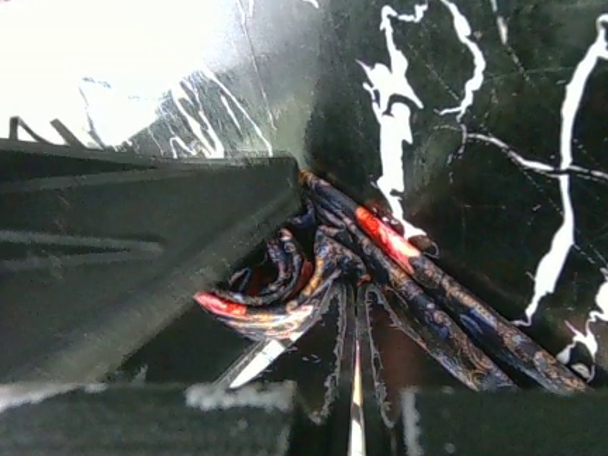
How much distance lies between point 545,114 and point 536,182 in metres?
0.01

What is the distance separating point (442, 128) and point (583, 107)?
2.6 centimetres

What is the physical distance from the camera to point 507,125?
7.3cm

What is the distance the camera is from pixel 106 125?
13.97 inches

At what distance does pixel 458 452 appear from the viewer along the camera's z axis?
0.04m

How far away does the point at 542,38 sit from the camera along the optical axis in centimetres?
6.0

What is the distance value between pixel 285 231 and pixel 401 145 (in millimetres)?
56

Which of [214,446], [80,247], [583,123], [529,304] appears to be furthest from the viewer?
[80,247]

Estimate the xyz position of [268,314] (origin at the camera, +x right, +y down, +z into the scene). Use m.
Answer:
(-0.009, 0.024, 0.153)

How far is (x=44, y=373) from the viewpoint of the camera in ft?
0.34

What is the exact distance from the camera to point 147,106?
0.775 feet

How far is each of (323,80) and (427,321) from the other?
59mm

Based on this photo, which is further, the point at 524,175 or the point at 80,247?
the point at 80,247

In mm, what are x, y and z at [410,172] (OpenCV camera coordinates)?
(20, -10, 102)

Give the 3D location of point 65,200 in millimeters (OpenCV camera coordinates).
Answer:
(-54, -6, 132)

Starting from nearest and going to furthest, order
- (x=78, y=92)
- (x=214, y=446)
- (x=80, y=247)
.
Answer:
(x=214, y=446), (x=80, y=247), (x=78, y=92)

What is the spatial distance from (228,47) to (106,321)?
6.7 cm

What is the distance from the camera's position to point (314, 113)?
4.64 inches

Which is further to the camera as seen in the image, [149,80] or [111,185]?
[149,80]

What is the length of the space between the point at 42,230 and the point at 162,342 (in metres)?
0.06

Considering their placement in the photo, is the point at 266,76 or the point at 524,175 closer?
the point at 524,175

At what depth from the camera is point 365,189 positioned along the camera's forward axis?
0.399 feet

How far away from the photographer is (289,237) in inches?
5.76
